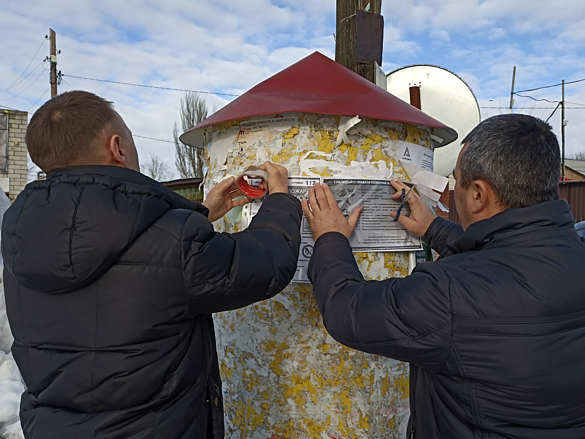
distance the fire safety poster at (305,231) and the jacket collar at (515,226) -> 0.58 meters
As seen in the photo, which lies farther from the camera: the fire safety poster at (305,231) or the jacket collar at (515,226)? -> The fire safety poster
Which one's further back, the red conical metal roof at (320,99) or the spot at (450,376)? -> The red conical metal roof at (320,99)
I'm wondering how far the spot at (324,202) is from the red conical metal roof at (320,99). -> 0.29 meters
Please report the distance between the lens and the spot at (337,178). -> 1.60 meters
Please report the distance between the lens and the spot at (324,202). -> 1.57 meters
